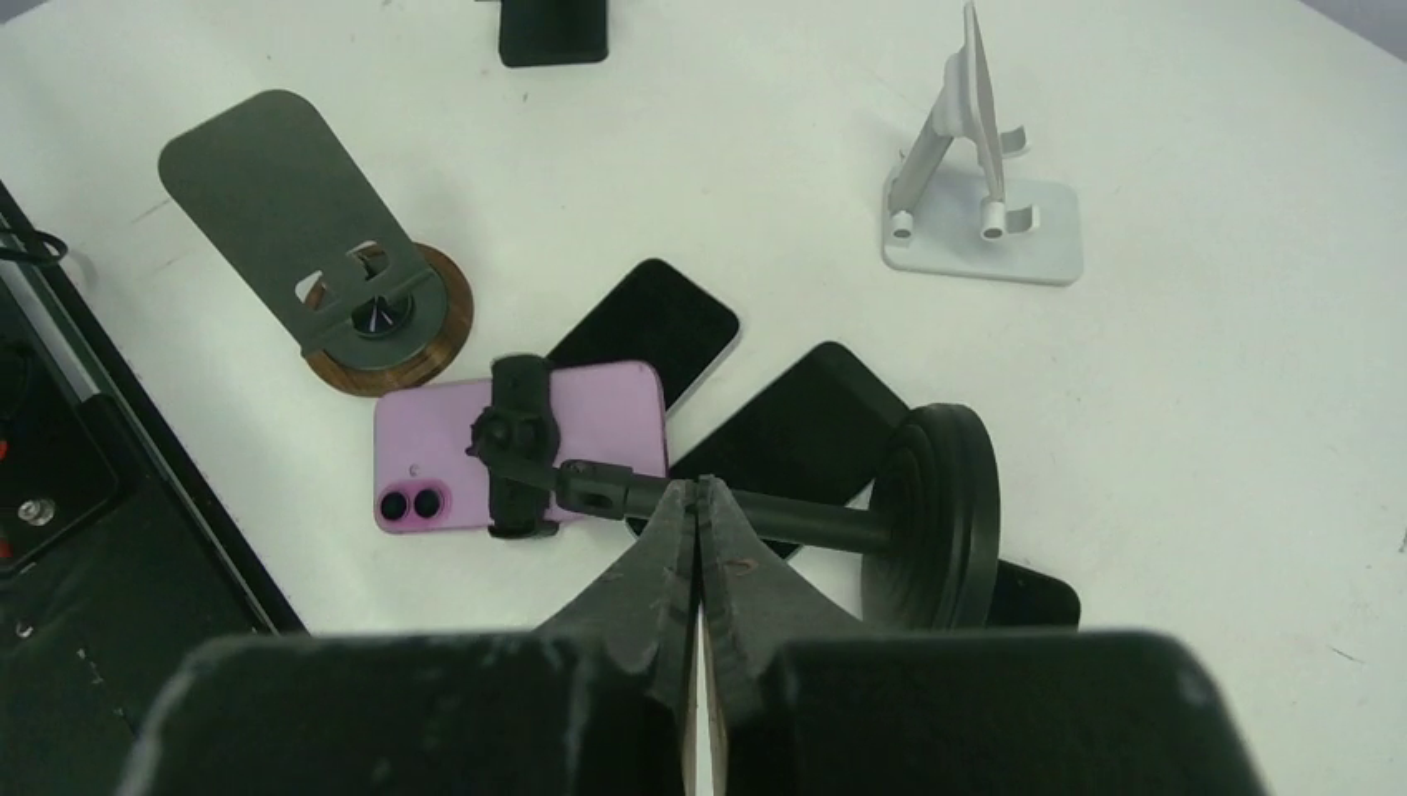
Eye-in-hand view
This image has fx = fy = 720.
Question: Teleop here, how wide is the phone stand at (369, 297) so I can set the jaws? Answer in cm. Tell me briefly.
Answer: About 7.0 centimeters, judging by the image.

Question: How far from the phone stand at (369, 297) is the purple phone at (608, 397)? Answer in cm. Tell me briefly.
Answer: Estimated: 12.2 centimeters.

